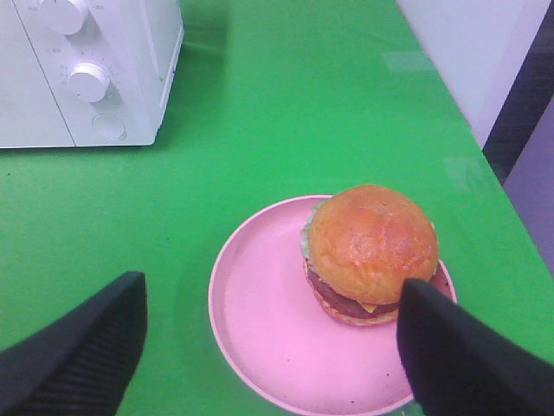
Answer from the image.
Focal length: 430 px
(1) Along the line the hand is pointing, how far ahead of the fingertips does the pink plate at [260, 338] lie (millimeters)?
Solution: ~193 millimetres
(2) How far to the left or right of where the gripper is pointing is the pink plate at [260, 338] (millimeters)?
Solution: 11 millimetres left
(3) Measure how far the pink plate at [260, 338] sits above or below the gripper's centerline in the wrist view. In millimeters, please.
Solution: 170 millimetres down
